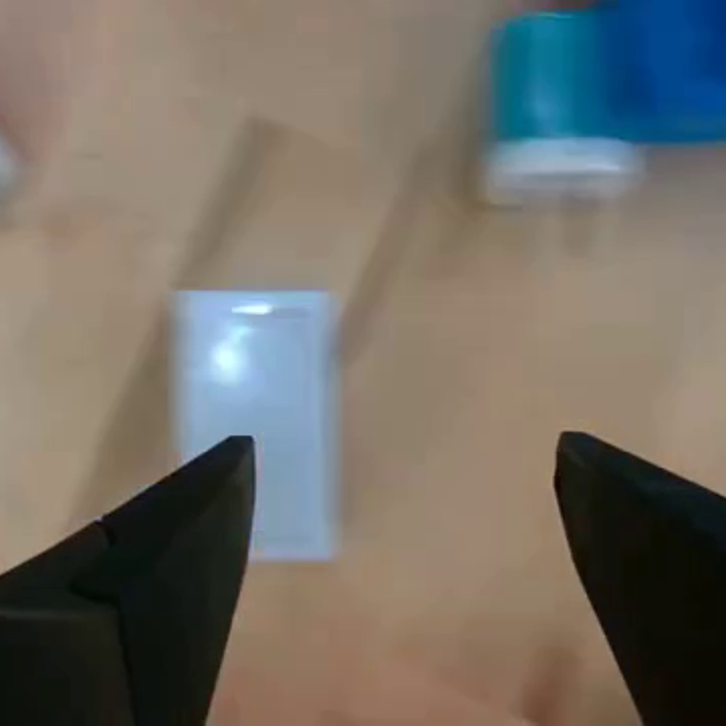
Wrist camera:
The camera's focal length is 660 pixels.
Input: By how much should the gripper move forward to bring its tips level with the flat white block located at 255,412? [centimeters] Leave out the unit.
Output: 4.2
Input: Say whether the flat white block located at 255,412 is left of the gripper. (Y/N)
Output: Y.
